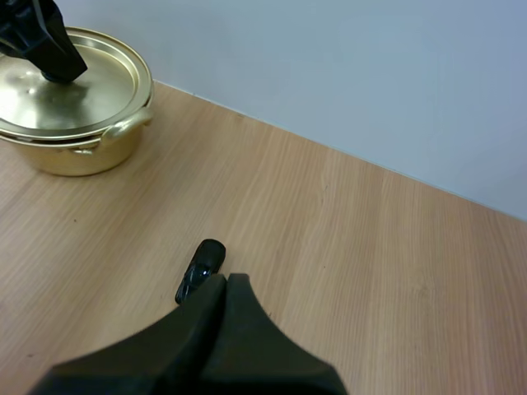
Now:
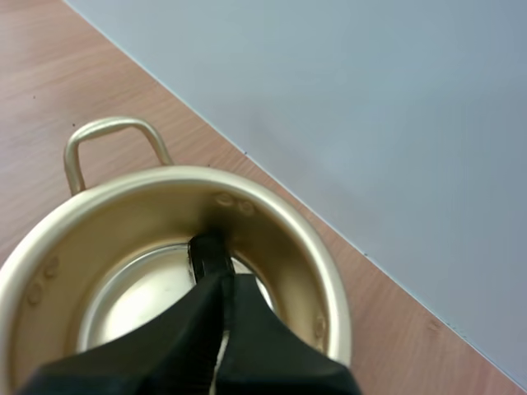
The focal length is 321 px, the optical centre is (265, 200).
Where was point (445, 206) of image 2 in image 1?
[203, 36]
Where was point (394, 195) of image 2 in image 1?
[182, 43]
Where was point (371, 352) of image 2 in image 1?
[204, 133]
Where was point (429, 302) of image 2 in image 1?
[233, 106]
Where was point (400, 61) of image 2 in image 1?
out of view
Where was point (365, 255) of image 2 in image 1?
[193, 94]
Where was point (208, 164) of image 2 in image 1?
hidden
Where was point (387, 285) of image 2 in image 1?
[209, 105]
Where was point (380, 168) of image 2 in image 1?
[169, 29]
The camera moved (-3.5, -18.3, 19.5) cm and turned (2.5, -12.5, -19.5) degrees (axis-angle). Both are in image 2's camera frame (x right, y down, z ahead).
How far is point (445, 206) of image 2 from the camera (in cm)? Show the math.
Match in image 1: (203, 36)
Lens distortion: small
Without the rotation = (203, 36) rotated by (-2.5, 12.5, 19.5) degrees = (328, 54)
Disparity in y = 54 − 206 = -152 px
Pixels from centre = 54 − 200 = -146 px
Depth = (focal length × move down − pixels from centre × move ahead) ÷ disparity = (321 × (-18.3) − (-146) × 19.5) ÷ (-152) = (-5874.3 − (-2847)) ÷ (-152) = -3027.3 ÷ (-152) = 19.9 cm
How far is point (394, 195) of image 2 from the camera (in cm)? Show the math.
Match in image 1: (182, 43)
Lens distortion: small
Without the rotation = (182, 43) rotated by (-2.5, 12.5, 19.5) degrees = (306, 55)
Disparity in y = 55 − 195 = -140 px
Pixels from centre = 55 − 200 = -145 px
Depth = (focal length × move down − pixels from centre × move ahead) ÷ disparity = (321 × (-18.3) − (-145) × 19.5) ÷ (-140) = (-5874.3 − (-2827.5)) ÷ (-140) = -3046.8 ÷ (-140) = 21.8 cm
